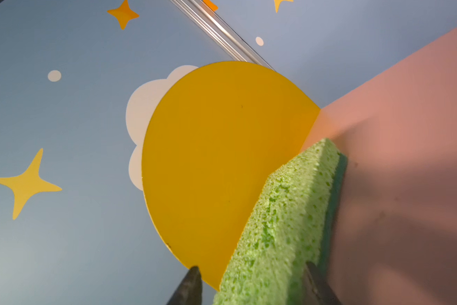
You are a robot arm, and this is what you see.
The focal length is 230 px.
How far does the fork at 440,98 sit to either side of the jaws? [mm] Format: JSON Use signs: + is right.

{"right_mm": null}

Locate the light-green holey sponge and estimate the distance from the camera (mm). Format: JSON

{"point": [276, 226], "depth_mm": 132}

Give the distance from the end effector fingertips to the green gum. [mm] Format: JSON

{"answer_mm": null}

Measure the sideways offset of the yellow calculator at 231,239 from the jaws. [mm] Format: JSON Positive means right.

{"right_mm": null}

